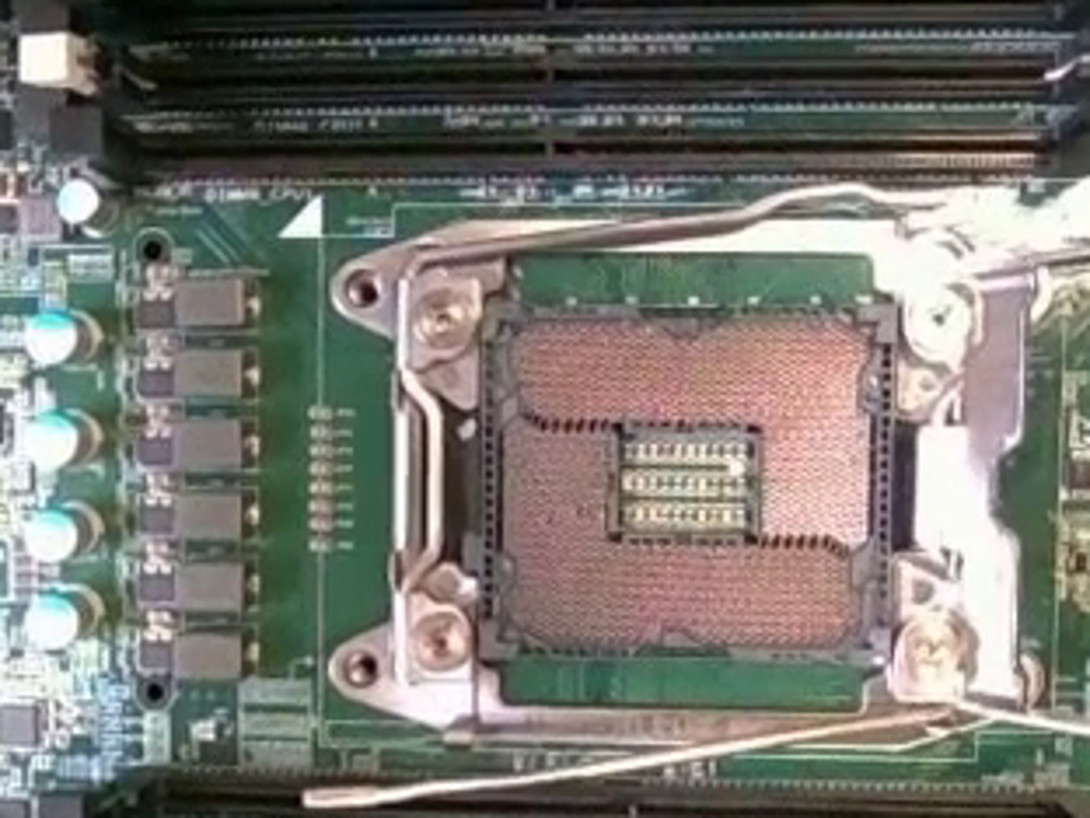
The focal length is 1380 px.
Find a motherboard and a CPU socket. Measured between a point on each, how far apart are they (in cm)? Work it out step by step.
Motherboard: pixel (221, 330), depth ≈ 20.2 cm
CPU socket: pixel (703, 452), depth ≈ 19.7 cm
Offset across the image ≈ 7.2 cm
Depth offset = 20.2 − 19.7 = 0.5 cm
Straight-line distance = √(offset across the image² + depth offset²) = √(7.2² + 0.5²) = 7.2 cm
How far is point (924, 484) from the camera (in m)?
0.192
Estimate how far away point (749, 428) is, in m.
0.196
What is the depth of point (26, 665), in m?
0.209
